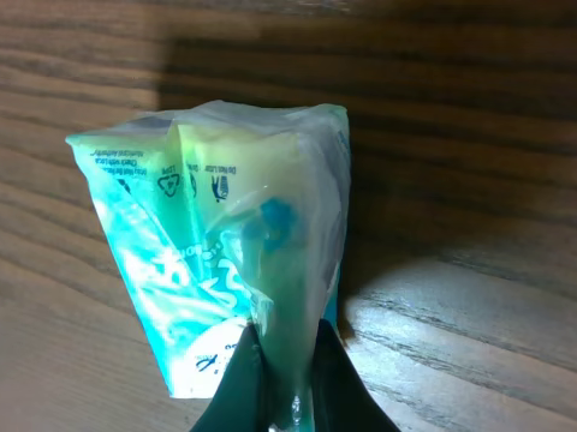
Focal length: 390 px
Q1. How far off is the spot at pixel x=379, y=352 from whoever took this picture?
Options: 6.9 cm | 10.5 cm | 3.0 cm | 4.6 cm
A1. 10.5 cm

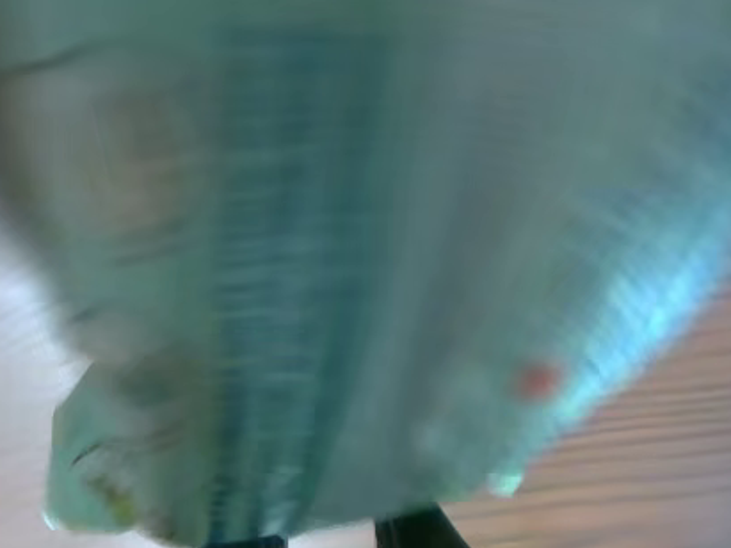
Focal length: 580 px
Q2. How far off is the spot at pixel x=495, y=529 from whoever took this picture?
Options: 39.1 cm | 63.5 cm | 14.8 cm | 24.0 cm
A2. 14.8 cm

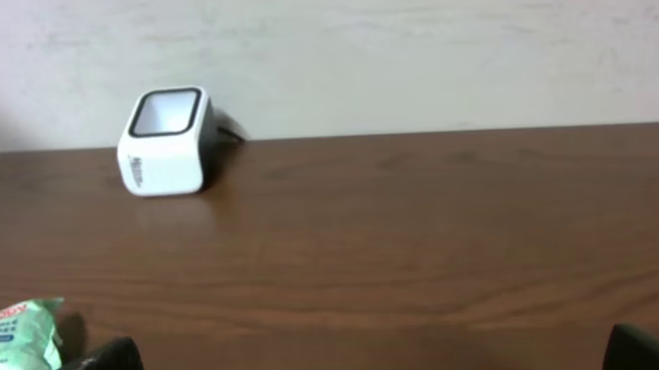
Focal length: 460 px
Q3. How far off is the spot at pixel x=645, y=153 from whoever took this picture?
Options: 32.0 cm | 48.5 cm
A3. 48.5 cm

